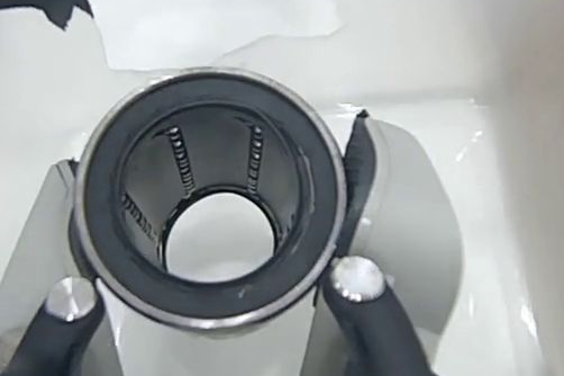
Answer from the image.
Planning a pinch grasp on the cylindrical bearing: how wide is it? Round it. Tell me briefly.
0.05 m or so.
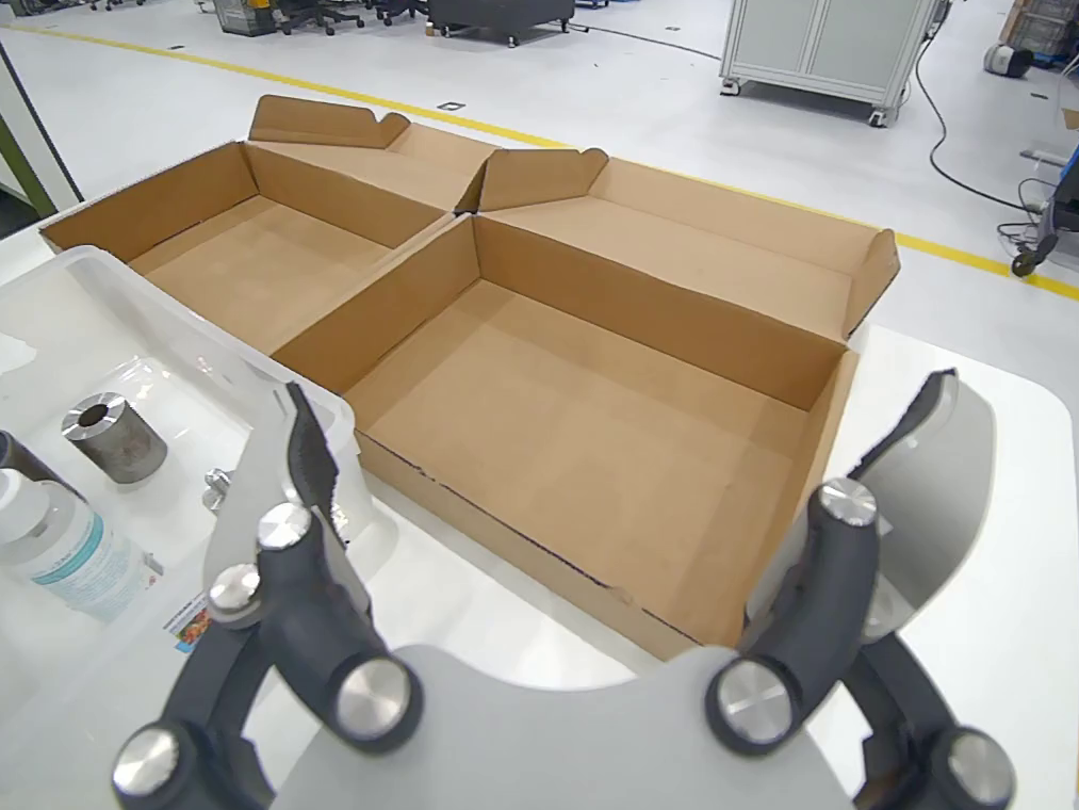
Planning a pinch grasp on the sleeve: how wide is it? Round it. Tell me briefly.
0.04 m or so.
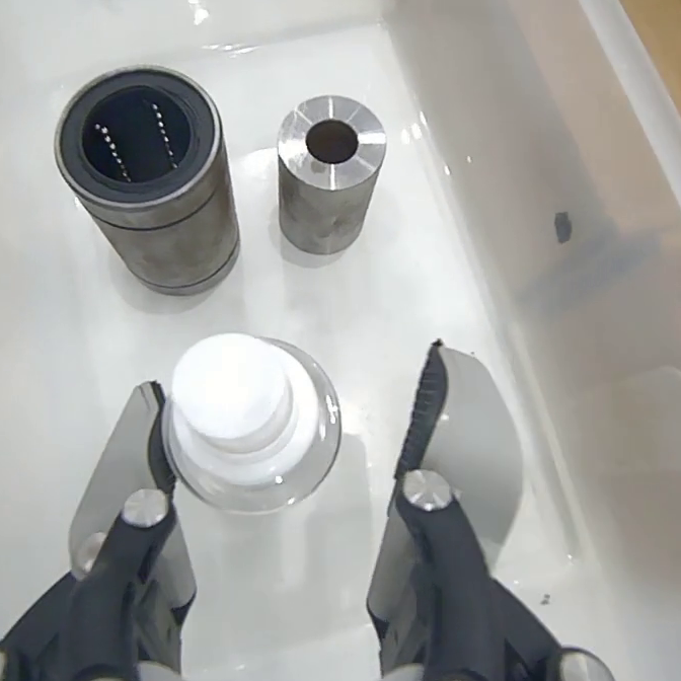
Planning a pinch grasp on the smaller steel sleeve: how wide is it? Round it. Tell me briefly.
0.04 m or so.
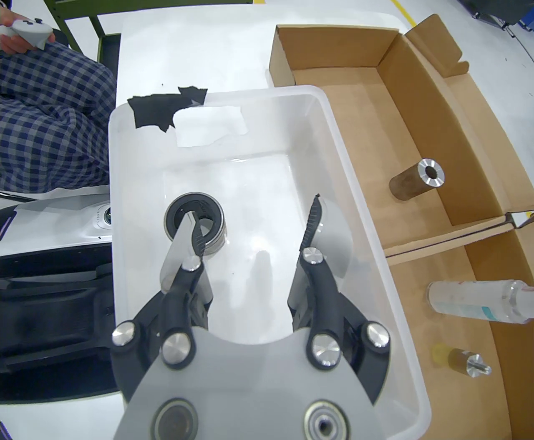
Planning a pinch grasp on the metal cylinder: how wide is it? Round it. Tell me briefly.
0.04 m or so.
